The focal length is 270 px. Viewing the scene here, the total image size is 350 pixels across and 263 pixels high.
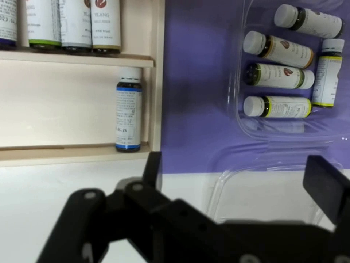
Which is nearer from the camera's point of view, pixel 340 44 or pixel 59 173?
pixel 59 173

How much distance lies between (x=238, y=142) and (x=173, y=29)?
145 mm

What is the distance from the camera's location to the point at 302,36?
11.78 inches

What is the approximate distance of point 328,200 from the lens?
0.132 meters

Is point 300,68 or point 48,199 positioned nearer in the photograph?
point 48,199

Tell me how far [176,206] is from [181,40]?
21.0cm

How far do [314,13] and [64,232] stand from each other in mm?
311

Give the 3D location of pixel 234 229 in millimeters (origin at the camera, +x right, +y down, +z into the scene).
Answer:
(20, 33, 91)

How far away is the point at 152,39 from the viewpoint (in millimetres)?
256

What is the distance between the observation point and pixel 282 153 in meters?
0.334

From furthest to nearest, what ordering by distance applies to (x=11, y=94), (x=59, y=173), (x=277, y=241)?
(x=59, y=173) > (x=11, y=94) > (x=277, y=241)

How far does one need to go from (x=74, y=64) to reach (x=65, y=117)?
49 mm

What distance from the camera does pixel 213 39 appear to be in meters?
0.277

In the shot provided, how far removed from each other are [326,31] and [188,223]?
0.296 metres

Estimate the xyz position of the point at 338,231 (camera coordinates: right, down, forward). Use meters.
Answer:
(0.050, 0.031, 0.081)

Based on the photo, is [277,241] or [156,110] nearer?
[277,241]

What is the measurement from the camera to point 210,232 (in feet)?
0.268

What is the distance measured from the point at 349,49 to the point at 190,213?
1.127ft

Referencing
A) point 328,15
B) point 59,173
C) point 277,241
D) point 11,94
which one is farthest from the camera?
point 328,15

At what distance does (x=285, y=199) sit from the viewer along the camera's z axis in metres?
0.354

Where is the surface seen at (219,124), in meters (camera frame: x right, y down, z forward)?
(0.050, -0.008, 0.300)

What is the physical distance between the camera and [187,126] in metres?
0.290

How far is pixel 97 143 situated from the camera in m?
0.267
